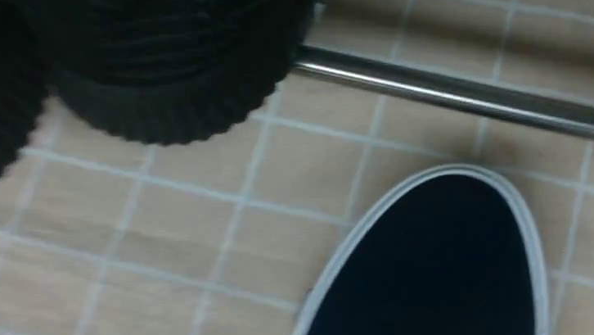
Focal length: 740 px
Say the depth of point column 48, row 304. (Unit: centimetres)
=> approximately 35.0 cm
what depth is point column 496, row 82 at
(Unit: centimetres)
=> approximately 32.8 cm
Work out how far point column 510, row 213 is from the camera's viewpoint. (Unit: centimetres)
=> approximately 27.5 cm
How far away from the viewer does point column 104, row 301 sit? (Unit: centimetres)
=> approximately 34.5 cm
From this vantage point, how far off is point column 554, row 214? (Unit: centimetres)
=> approximately 30.7 cm
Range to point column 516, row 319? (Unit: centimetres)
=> approximately 26.5 cm
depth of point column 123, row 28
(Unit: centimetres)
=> approximately 22.6 cm
